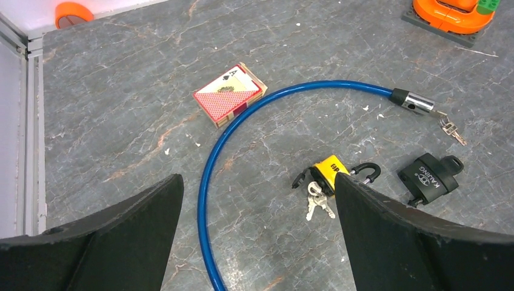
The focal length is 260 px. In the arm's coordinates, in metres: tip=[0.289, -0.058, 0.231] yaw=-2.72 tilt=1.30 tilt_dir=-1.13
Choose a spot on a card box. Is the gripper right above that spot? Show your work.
Card box: at (229, 94)
Spot straight below the gripper: (268, 226)
Gap right in the picture ≈ -0.056 m
Gap up in the picture ≈ 0.193 m
Picture right, in the arm's axes = (cos(yaw), sin(yaw)) = (cos(-2.72), sin(-2.72)) = (-0.912, -0.409)
Picture up, in the arm's axes = (-sin(yaw), cos(yaw)) = (0.409, -0.912)
Move = gap right * picture right + gap up * picture up = -0.056 * (-0.912, -0.409) + 0.193 * (0.409, -0.912) = (0.130, -0.153) m
Target = tip + move = (0.289, -0.058) + (0.130, -0.153) = (0.419, -0.211) m
Length of the move = sqrt(0.130^2 + (-0.153)^2) = 0.201 m
Lined up (within 0.02 m)? 0.201 >= 0.02, so no
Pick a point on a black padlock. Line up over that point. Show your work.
Black padlock: at (428, 177)
Spot straight below the gripper: (268, 226)
Gap right in the picture ≈ 0.212 m
Gap up in the picture ≈ 0.056 m
Picture right, in the arm's axes = (cos(yaw), sin(yaw)) = (cos(-2.72), sin(-2.72)) = (-0.912, -0.409)
Picture up, in the arm's axes = (-sin(yaw), cos(yaw)) = (0.409, -0.912)
Move = gap right * picture right + gap up * picture up = 0.212 * (-0.912, -0.409) + 0.056 * (0.409, -0.912) = (-0.170, -0.138) m
Target = tip + move = (0.289, -0.058) + (-0.170, -0.138) = (0.119, -0.196) m
Length of the move = sqrt((-0.170)^2 + (-0.138)^2) = 0.219 m
Lined up to begin with (within 0.02 m)? 0.219 >= 0.02, so no
